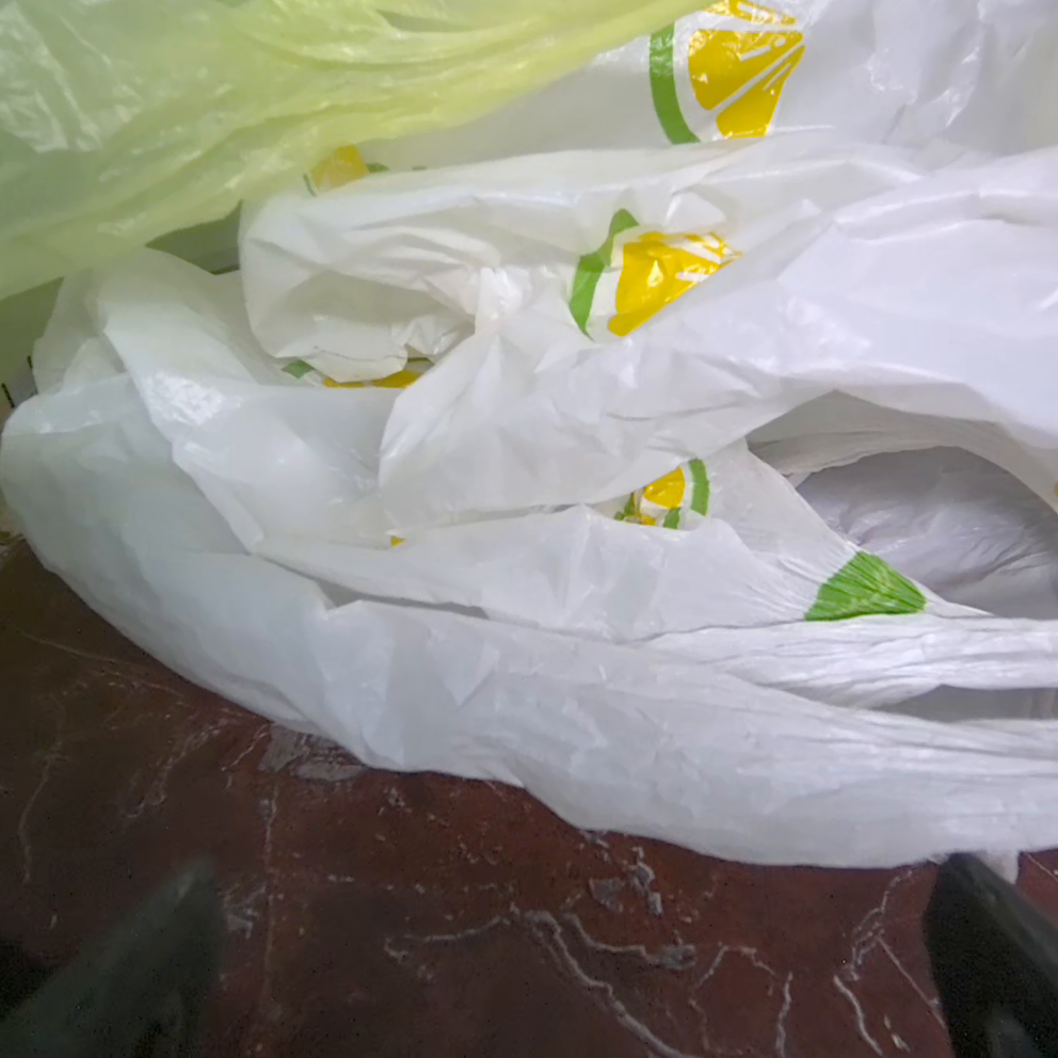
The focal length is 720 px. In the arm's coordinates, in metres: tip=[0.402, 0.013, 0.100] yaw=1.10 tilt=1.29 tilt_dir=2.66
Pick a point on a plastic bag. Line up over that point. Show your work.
Plastic bag: at (161, 30)
Going straight down, the gripper lands at: (568, 1042)
Offset right in the image ≈ -0.090 m
Offset up in the image ≈ 0.139 m
Image right, in the arm's axes = (cos(yaw), sin(yaw)) = (cos(1.10), sin(1.10)) = (0.454, 0.891)
Image up, in the arm's axes = (-sin(yaw), cos(yaw)) = (-0.891, 0.454)
Move = offset right * image right + offset up * image up = -0.090 * (0.454, 0.891) + 0.139 * (-0.891, 0.454) = (-0.165, -0.017) m
Goal = tip + move = (0.402, 0.013) + (-0.165, -0.017) = (0.237, -0.004) m
Distance to move = sqrt((-0.165)^2 + (-0.017)^2) = 0.166 m
Lined up before the move (within 0.02 m)? 0.166 >= 0.02, so no
